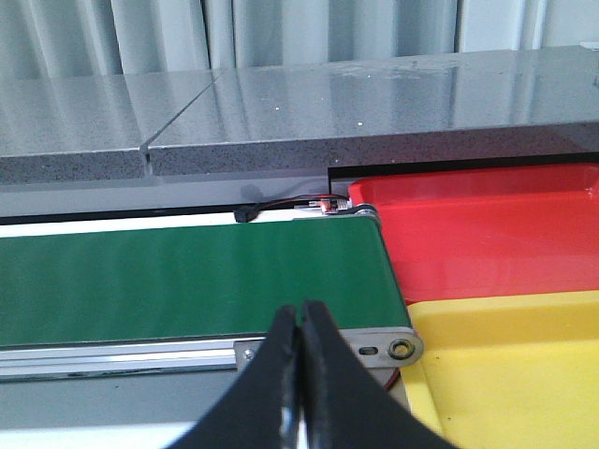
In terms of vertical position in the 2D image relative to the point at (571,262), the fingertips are further down.
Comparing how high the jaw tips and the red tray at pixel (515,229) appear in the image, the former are lower.
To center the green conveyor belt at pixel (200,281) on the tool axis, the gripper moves 7.2 cm left and 9.1 cm down.
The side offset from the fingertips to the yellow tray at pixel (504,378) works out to 13.9 cm right.
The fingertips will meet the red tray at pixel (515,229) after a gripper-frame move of 23.6 cm right, 12.1 cm down and 36.2 cm forward.
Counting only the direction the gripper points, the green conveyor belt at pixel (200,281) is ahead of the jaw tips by 19.7 cm.
